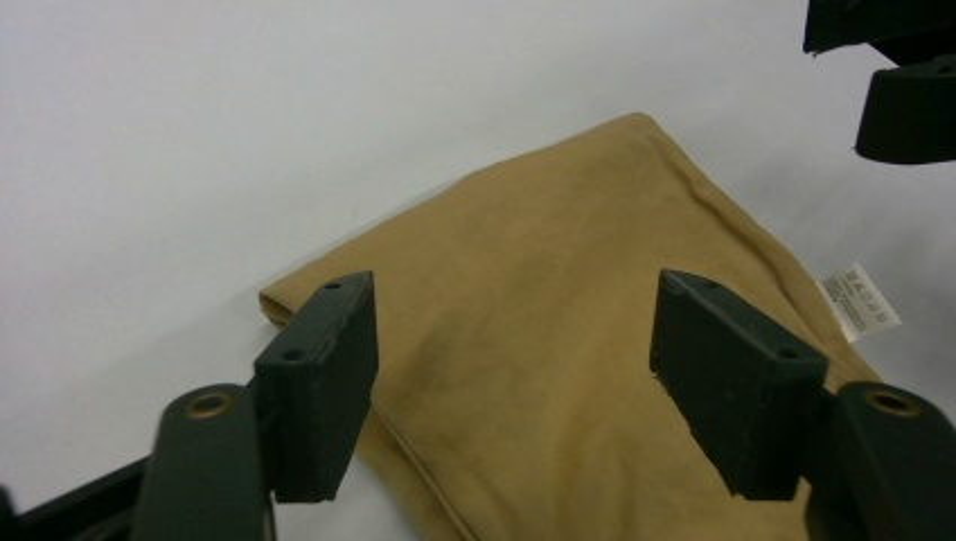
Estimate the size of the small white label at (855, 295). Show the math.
Real span ~ 2.3 cm
Opposite edges: (844, 272), (873, 330)
Apparent span = sqrt((873 - 844)**2 + (330 - 272)**2) = 65 px
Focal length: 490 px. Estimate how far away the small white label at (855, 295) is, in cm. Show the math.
Distance = focal length * real span / apparent span = 490 * 2.3 / 65 = 17.3 cm
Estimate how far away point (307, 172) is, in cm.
19.1
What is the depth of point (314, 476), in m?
0.069
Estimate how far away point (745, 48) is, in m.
0.313
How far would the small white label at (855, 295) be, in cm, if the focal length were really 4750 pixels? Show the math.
Distance = focal length * real span / apparent span = 4750 * 2.3 / 65 = 168.1 cm
